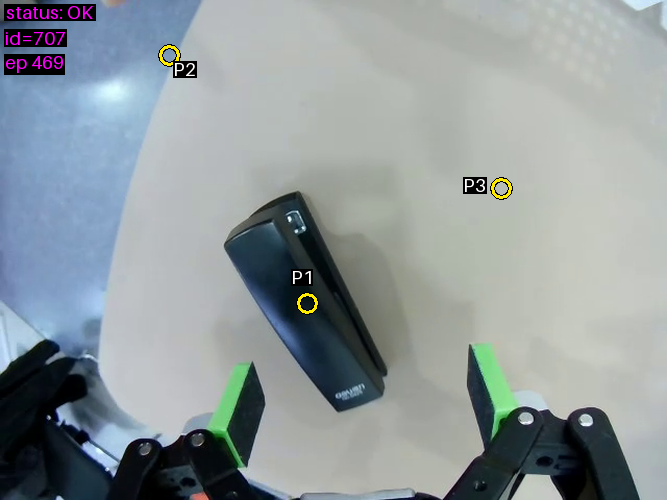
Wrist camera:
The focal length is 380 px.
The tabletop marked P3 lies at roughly 19.6 centimetres from the camera.
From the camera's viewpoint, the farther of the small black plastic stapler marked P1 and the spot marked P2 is the spot marked P2.
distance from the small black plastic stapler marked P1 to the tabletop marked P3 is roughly 12.5 centimetres
